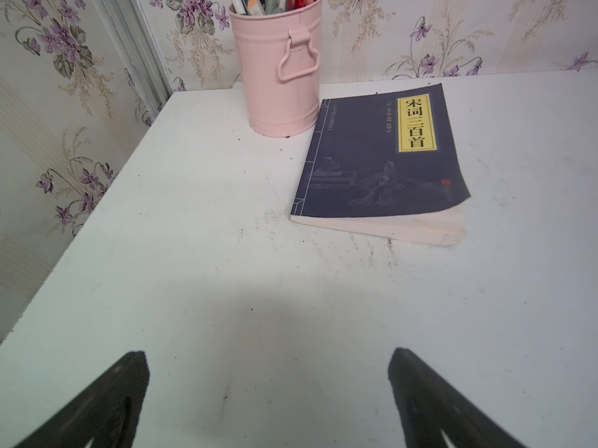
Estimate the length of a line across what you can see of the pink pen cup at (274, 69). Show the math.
True size ~ 8.5 cm
Endpoints: (242, 74), (319, 64)
Apparent size = sqrt((319 - 242)**2 + (74 - 64)**2) = 78 px
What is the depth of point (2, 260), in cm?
24.8
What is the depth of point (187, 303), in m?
0.20
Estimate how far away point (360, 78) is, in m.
0.38
